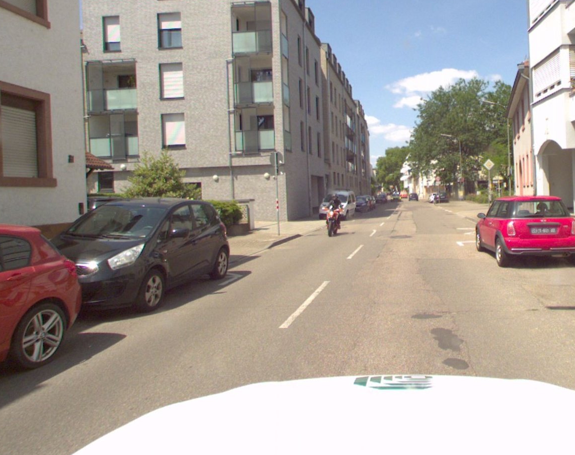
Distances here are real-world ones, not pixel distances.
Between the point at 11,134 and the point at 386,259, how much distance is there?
7.77m

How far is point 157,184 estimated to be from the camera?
2107 centimetres

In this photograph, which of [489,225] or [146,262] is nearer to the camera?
[146,262]

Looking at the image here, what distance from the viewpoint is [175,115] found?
29513mm

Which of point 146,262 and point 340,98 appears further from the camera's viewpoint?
point 340,98

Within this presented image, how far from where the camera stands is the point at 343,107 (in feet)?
178

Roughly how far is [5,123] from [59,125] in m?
1.12

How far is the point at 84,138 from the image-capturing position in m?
11.8

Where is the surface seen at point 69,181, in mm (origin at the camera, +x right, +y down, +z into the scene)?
(-4444, -993, 11420)

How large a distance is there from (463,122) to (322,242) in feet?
166

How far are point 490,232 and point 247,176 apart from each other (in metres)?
20.1

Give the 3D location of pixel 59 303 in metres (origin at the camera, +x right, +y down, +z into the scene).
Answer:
(-2.33, 0.78, 5.88)

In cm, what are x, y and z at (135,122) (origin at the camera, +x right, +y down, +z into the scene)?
(-894, -649, 3214)

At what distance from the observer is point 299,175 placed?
31595mm

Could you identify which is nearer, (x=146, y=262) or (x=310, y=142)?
(x=146, y=262)

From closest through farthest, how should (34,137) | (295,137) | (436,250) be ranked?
1. (34,137)
2. (436,250)
3. (295,137)

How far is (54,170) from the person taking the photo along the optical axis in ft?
36.0

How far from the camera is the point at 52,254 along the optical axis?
5.72m

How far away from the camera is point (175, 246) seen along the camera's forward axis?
28.2ft

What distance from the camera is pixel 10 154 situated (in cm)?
1022

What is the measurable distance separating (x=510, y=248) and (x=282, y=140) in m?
20.3

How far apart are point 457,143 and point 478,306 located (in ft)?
201

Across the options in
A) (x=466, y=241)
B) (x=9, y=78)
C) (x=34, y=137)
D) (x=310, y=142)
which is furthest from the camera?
(x=310, y=142)
